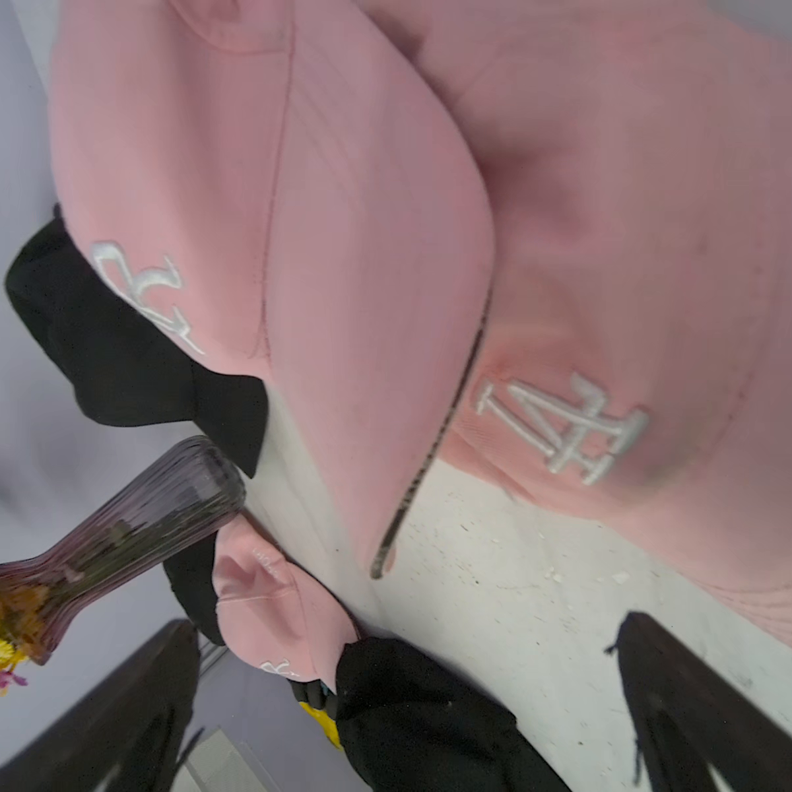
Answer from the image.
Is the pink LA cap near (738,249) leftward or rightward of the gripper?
right
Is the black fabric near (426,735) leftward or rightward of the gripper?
right
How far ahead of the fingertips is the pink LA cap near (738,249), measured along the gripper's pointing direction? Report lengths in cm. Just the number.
3.3
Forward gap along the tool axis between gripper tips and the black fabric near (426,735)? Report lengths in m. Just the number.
0.135
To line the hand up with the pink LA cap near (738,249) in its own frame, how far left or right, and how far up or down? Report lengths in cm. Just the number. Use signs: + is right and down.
[6.9, -7.1]
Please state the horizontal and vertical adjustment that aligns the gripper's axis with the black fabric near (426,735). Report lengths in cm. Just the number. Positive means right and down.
[1.6, 29.3]
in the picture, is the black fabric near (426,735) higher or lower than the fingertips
lower
